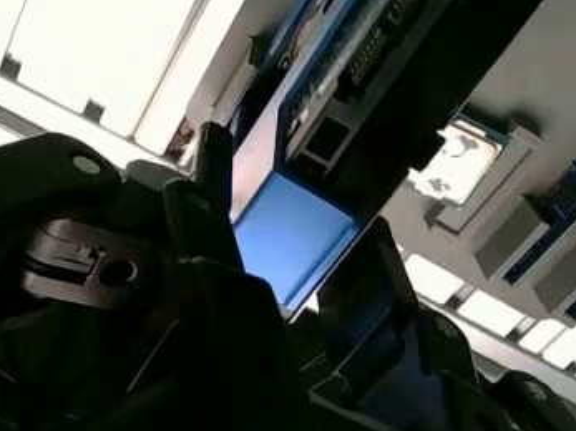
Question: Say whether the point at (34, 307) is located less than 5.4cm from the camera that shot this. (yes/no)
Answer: no

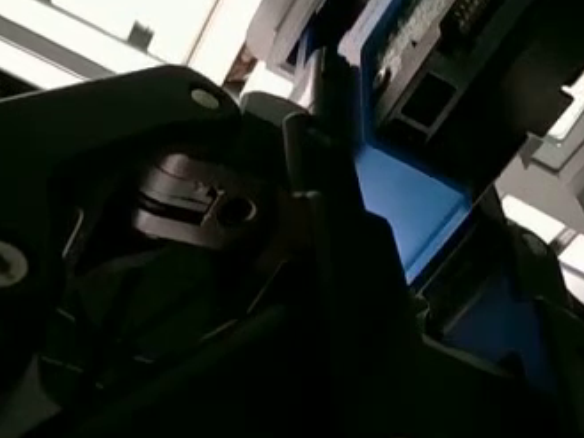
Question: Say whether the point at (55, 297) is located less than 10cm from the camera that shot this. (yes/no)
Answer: yes

